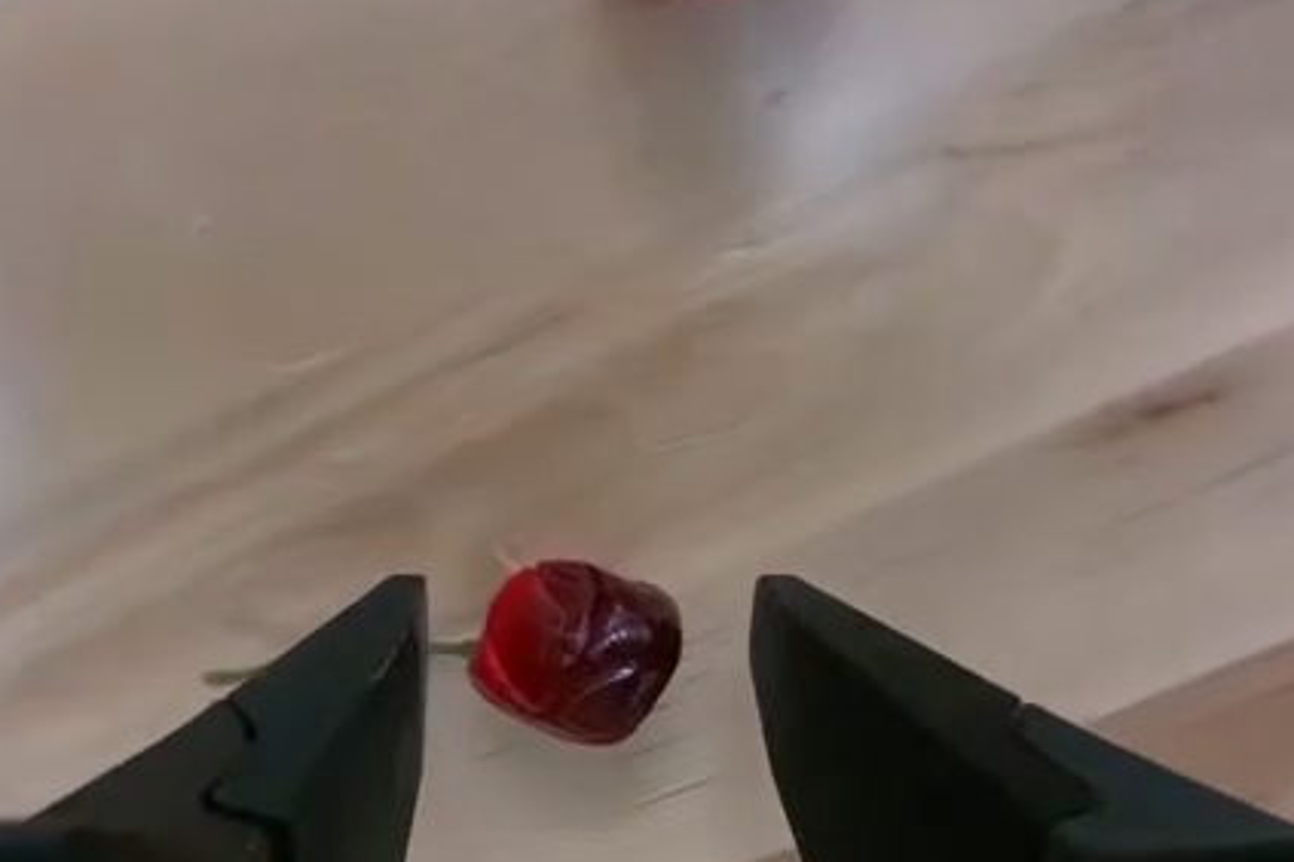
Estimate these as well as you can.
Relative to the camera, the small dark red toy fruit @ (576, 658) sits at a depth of 10.7 centimetres.
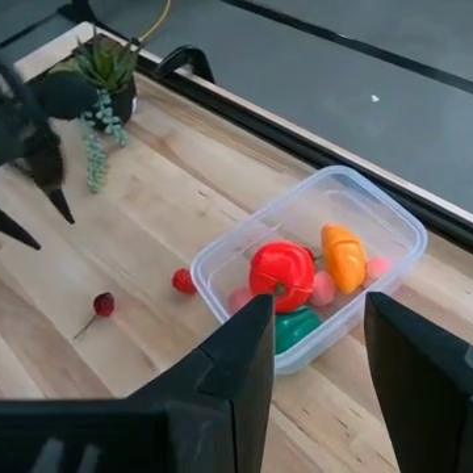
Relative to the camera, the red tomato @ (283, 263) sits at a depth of 35.8 centimetres.
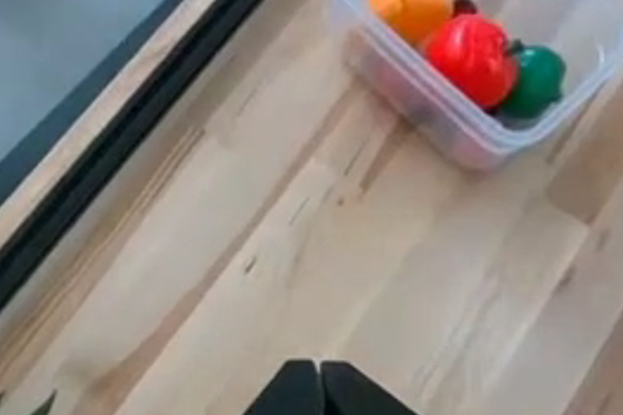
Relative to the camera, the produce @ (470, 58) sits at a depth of 47.9 centimetres.
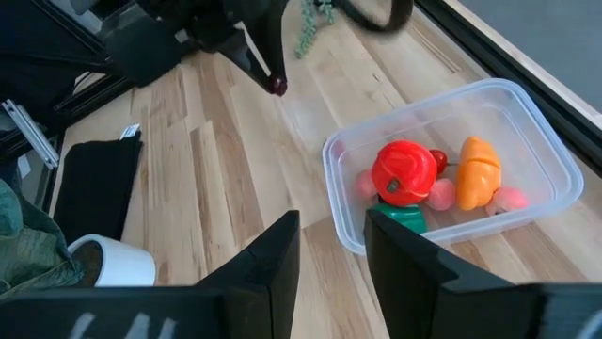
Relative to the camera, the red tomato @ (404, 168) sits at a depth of 26.7 centimetres.
